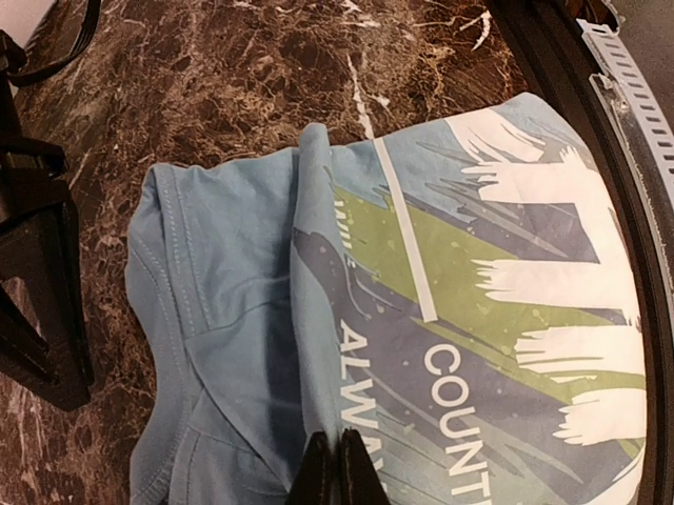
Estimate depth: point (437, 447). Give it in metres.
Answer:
Looks like 0.120 metres.
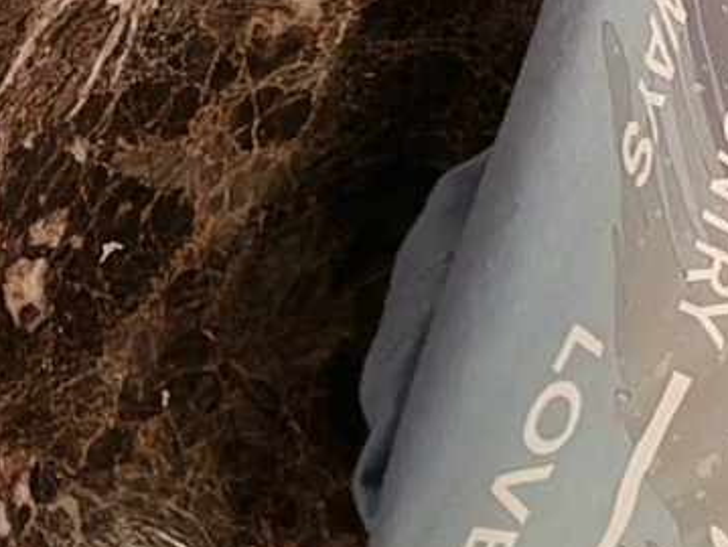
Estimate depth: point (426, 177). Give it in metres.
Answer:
Looks like 0.158 metres.
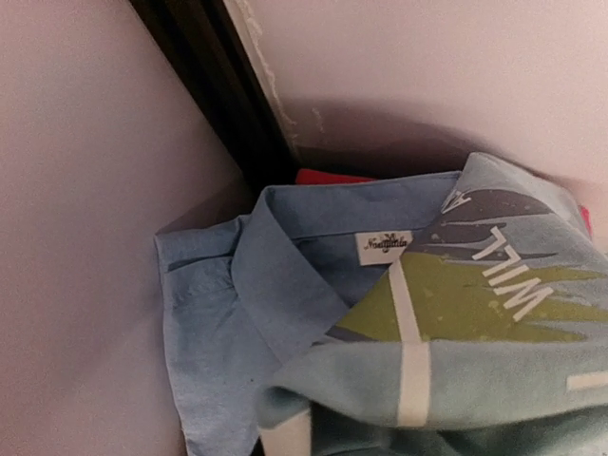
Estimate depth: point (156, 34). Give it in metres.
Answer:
Looks like 0.133 metres.
